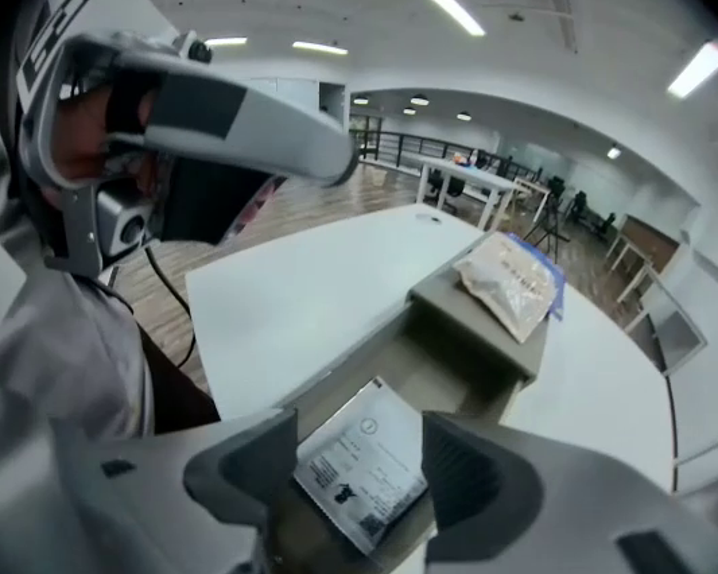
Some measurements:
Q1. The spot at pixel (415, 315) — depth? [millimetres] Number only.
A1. 183

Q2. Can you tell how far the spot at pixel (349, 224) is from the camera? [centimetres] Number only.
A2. 41.6

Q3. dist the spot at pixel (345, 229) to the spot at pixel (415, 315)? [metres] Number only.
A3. 0.265

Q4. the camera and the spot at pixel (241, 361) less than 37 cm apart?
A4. yep

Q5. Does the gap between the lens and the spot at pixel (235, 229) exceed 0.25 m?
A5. nope

